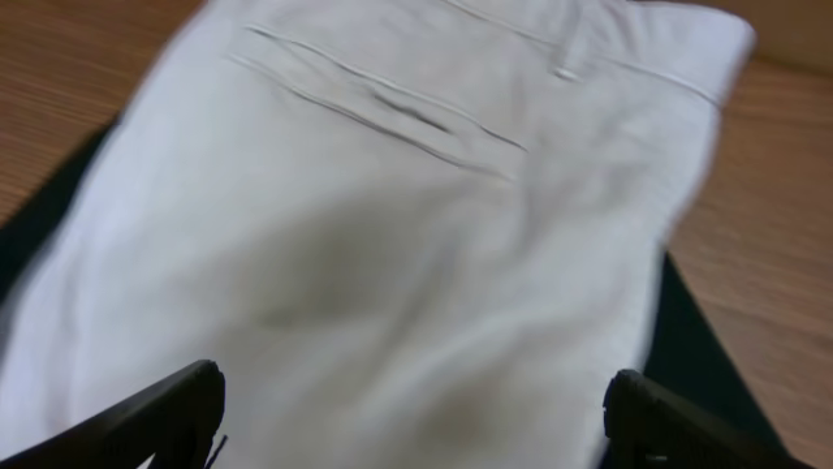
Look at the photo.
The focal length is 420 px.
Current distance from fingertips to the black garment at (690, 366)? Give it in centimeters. Approximately 20.3cm.
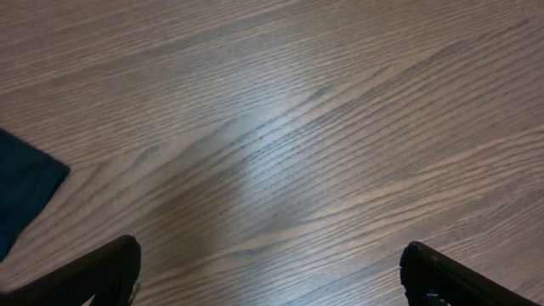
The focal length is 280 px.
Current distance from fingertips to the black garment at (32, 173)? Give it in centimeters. Approximately 26.7cm.
